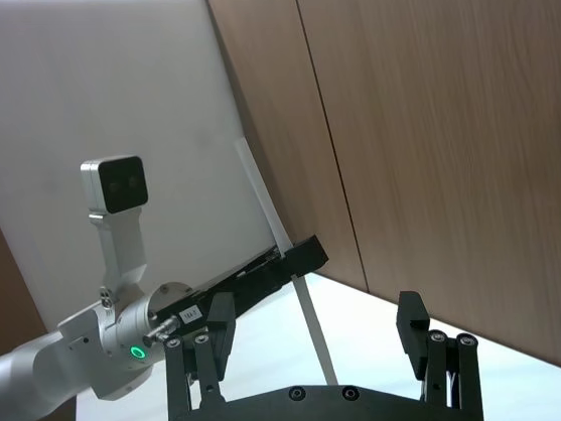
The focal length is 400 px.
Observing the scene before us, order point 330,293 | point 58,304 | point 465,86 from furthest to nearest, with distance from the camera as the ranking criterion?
1. point 58,304
2. point 330,293
3. point 465,86

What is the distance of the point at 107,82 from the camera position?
2.738 ft

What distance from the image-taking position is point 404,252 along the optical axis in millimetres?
600

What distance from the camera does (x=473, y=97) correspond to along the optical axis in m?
0.409

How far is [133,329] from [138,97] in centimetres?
67.0

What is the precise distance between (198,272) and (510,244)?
0.709 meters

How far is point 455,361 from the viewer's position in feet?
0.450

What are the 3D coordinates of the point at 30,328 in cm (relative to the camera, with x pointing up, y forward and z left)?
(-24.4, 81.7, 51.4)

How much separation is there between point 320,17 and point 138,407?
2.138ft

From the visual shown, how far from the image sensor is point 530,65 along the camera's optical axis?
1.145 feet

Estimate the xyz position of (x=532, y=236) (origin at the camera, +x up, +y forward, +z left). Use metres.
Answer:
(-0.027, 0.403, -0.263)

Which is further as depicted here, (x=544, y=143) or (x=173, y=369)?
(x=544, y=143)

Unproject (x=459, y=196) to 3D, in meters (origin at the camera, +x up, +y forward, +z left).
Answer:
(0.016, 0.471, -0.217)

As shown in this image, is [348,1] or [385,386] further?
[348,1]

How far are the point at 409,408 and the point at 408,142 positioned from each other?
17.60 inches

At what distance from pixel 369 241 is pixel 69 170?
24.28 inches

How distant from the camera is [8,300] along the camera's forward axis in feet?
2.610

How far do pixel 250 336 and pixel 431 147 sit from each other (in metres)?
0.446

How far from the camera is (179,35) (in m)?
0.889

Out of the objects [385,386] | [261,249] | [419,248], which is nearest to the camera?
[385,386]

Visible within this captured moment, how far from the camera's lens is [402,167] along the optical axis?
541 mm

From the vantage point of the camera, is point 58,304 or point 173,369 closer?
point 173,369

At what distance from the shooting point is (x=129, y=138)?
0.865 metres
